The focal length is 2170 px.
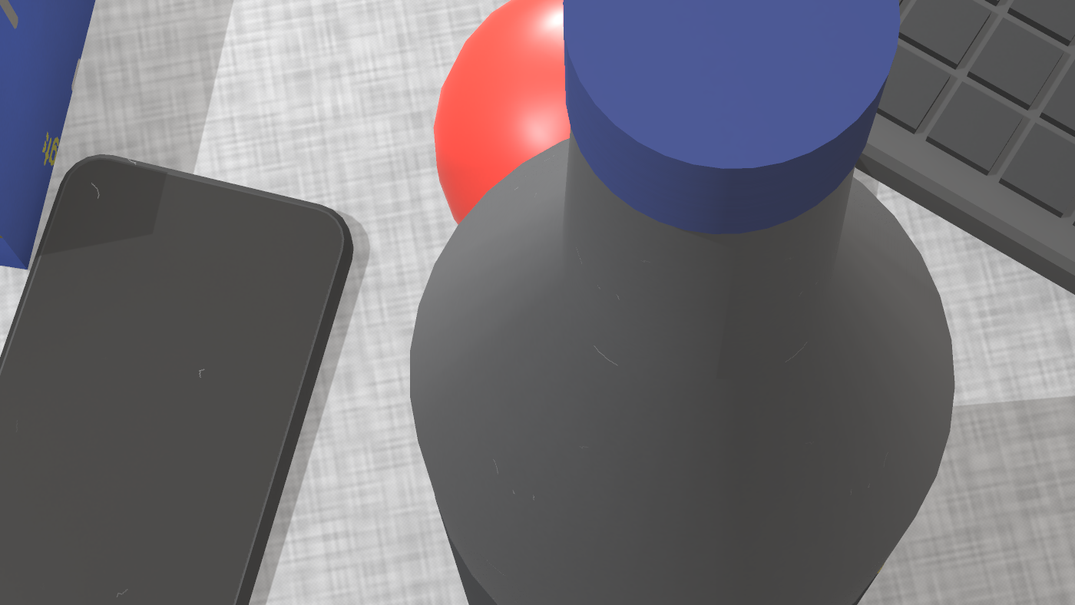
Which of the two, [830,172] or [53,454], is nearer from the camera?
[830,172]

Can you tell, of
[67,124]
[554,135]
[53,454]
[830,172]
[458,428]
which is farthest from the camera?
[67,124]

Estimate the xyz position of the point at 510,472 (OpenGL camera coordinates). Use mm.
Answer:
(-4, -22, -280)

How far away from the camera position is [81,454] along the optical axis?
48.5 centimetres

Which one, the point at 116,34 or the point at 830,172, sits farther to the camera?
the point at 116,34

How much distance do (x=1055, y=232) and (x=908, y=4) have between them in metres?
0.064

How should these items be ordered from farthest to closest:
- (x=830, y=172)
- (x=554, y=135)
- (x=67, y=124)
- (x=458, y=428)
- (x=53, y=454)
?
(x=67, y=124) > (x=53, y=454) > (x=554, y=135) > (x=458, y=428) > (x=830, y=172)

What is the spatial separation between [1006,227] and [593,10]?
1.029 feet

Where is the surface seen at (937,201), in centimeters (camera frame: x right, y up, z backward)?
(9.2, 2.3, -49.7)

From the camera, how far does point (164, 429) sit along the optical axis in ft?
1.594

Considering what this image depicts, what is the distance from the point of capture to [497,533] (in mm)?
290

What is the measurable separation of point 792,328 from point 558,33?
0.218 metres

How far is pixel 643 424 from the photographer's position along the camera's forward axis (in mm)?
257

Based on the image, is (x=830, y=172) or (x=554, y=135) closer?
(x=830, y=172)

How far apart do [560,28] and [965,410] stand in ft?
0.424

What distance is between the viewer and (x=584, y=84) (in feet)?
0.628

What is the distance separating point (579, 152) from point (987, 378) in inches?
11.74

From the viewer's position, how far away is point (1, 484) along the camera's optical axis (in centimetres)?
48.3

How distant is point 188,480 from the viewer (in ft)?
1.582

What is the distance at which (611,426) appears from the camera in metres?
0.260

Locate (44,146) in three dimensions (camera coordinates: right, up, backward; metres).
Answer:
(-0.115, 0.036, -0.504)

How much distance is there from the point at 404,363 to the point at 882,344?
0.784ft

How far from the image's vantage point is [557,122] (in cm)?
44.5
